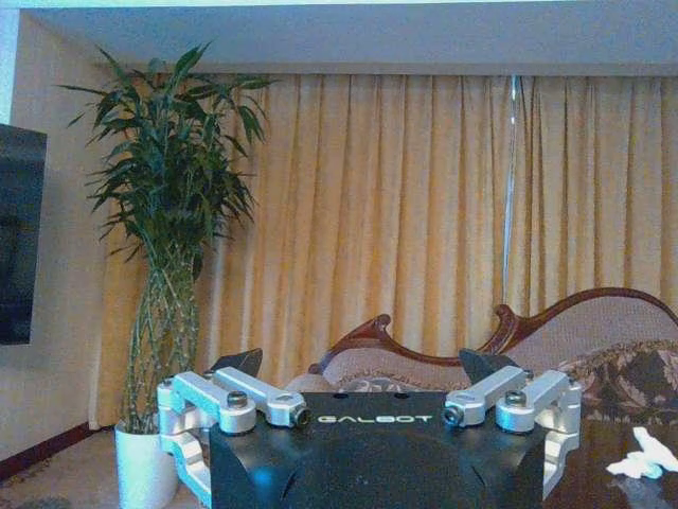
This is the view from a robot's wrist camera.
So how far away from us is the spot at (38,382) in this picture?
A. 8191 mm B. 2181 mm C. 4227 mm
B. 2181 mm

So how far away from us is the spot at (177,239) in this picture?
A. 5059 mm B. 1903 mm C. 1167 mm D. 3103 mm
B. 1903 mm

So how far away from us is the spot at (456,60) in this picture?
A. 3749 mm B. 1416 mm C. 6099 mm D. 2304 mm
D. 2304 mm

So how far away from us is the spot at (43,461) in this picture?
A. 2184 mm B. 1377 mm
A. 2184 mm

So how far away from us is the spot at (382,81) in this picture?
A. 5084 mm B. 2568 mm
B. 2568 mm

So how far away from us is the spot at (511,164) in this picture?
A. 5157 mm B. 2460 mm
B. 2460 mm

